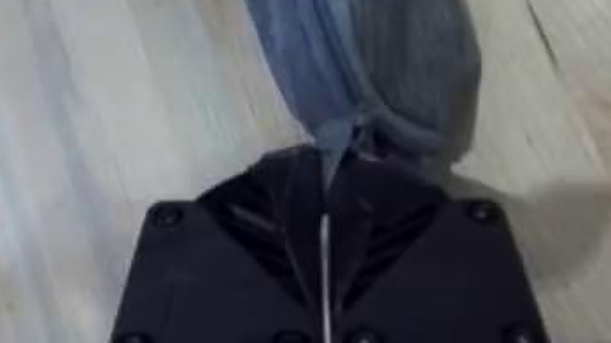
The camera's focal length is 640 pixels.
The estimated depth of the point at (23, 77) from the camera is 36.1 centimeters.
The estimated depth of the point at (293, 90) from the camera is 25.4 centimeters.
The estimated depth of the point at (552, 13) from the camera is 26.0 centimeters.
The estimated depth of the point at (0, 177) from the camera is 36.8 centimeters.
The estimated depth of the point at (223, 112) from the camera is 31.7 centimeters.
The estimated depth of the point at (81, 44) from the camera is 34.7 centimeters.
In camera coordinates, the point at (596, 233) has a depth of 25.7 centimeters.
The vector from the point at (293, 90) to the point at (223, 112) has a length of 7.2 centimeters.
